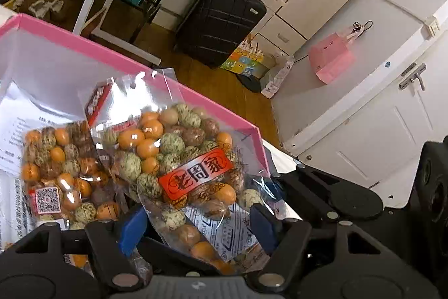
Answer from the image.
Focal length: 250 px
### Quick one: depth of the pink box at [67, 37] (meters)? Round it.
0.18 m

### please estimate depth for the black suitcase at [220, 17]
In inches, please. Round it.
46 in

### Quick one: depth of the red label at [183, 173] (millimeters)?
130 mm

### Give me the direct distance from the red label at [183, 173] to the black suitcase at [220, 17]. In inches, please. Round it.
50 in

